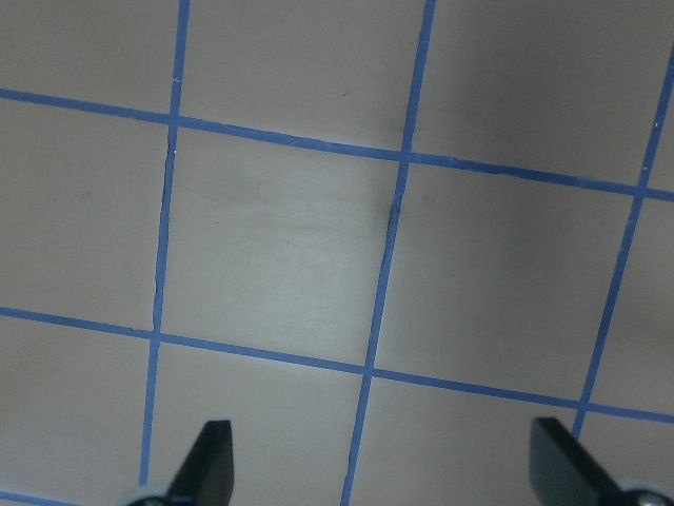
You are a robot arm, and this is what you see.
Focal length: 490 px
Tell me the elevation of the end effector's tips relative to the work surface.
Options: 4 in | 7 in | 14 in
14 in
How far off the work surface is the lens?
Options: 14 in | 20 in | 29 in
20 in
